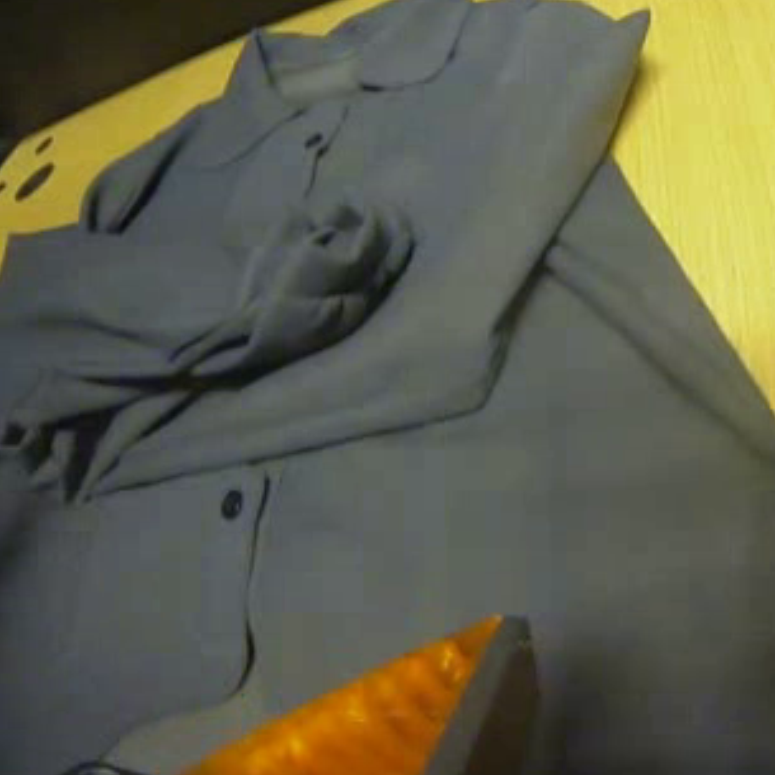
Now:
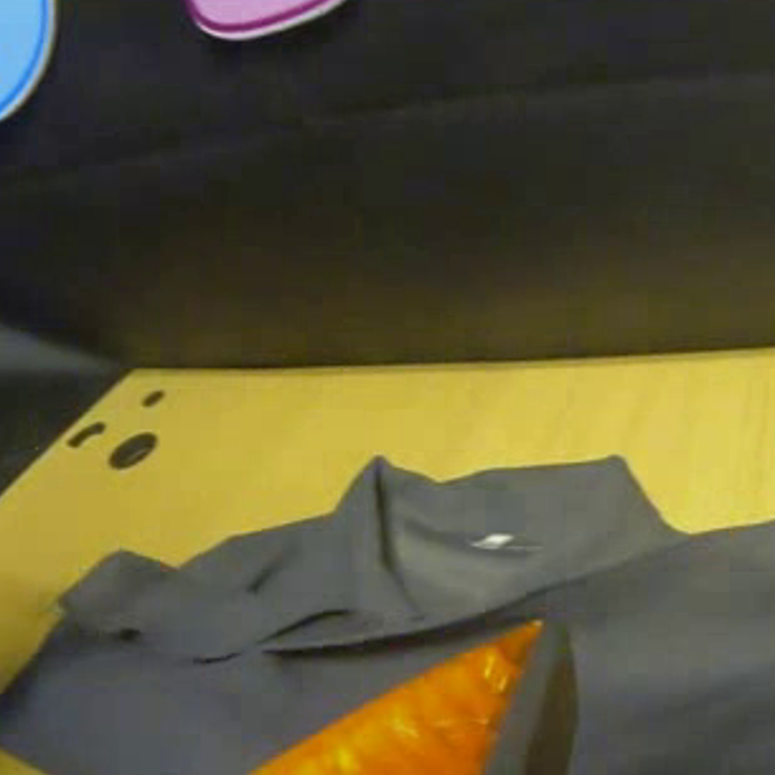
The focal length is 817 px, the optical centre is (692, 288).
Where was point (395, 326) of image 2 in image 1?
out of view
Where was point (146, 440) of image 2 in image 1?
[45, 170]
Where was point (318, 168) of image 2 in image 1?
out of view
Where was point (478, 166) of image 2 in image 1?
out of view
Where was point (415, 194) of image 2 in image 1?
out of view
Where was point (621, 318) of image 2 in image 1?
out of view
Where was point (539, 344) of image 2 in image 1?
out of view
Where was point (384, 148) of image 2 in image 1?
out of view
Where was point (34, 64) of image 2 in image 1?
out of view
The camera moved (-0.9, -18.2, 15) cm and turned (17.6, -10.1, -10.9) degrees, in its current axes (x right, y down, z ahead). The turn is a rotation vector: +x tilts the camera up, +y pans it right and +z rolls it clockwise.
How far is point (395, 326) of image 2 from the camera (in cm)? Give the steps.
Same point in image 1: out of view, so can't triangulate
Estimated depth ≈ 56.9 cm
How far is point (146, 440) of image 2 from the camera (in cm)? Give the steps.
Same point in image 1: (45, 170)
Lens distortion: too large to triangulate
Estimated depth ≈ 59.6 cm
